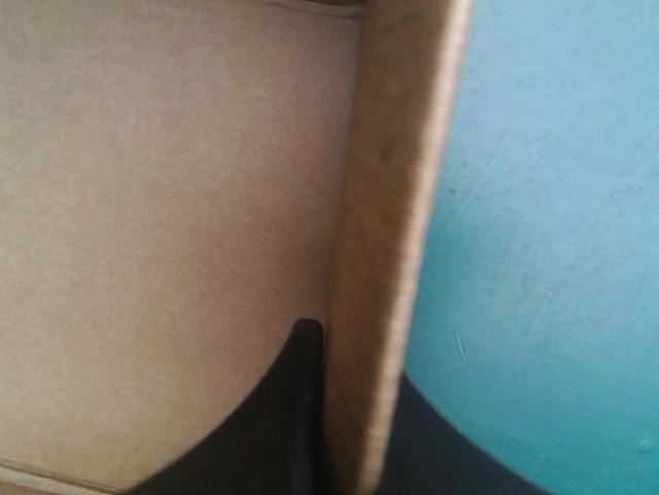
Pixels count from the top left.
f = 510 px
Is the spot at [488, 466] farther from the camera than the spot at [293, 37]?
no
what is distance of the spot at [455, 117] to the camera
roughly 173 millimetres
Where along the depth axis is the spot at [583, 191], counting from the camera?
roughly 173 millimetres
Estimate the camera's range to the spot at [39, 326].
roughly 191 millimetres
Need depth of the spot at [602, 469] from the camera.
roughly 189 millimetres
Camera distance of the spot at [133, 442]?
roughly 197 millimetres
